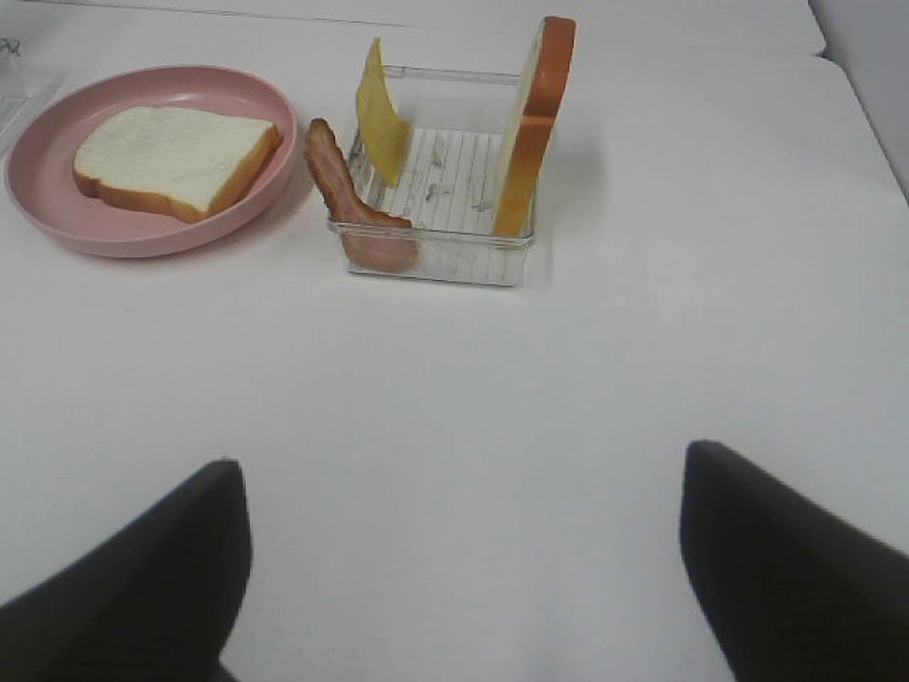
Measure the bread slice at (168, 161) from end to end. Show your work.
Physical size ≈ 12.7 cm
Endpoints: (79, 148), (254, 175)
Apparent size = √((254 - 79)² + (175 - 148)²) = 177 px
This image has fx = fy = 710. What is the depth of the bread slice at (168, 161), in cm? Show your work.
Distance = focal length · physical size / apparent size = 710 · 12.7 / 177 = 50.9 cm
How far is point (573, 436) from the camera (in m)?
0.40
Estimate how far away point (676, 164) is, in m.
0.56
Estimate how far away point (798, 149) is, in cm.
57.7
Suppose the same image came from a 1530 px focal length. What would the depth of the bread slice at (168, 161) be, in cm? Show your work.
Distance = focal length · physical size / apparent size = 1530 · 12.7 / 177 = 109.8 cm
